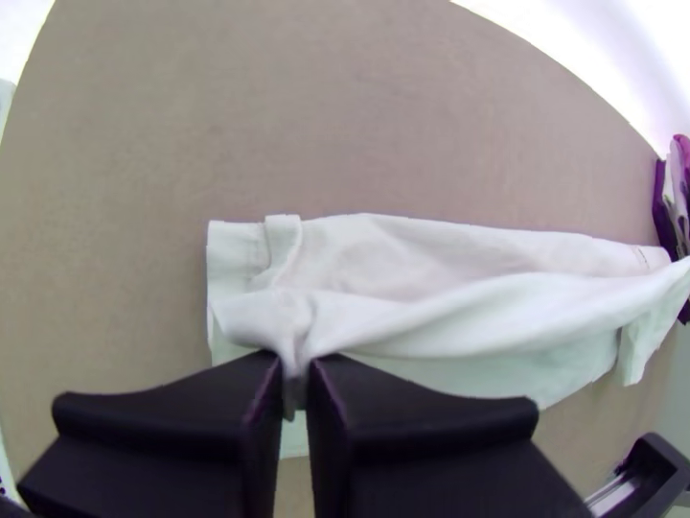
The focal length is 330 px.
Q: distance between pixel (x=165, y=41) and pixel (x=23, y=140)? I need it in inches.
5.2

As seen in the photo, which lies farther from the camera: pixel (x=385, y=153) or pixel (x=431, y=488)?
pixel (x=385, y=153)

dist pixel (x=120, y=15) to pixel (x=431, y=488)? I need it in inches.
12.5

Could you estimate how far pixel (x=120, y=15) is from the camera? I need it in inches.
6.4

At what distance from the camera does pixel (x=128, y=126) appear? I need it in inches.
6.8

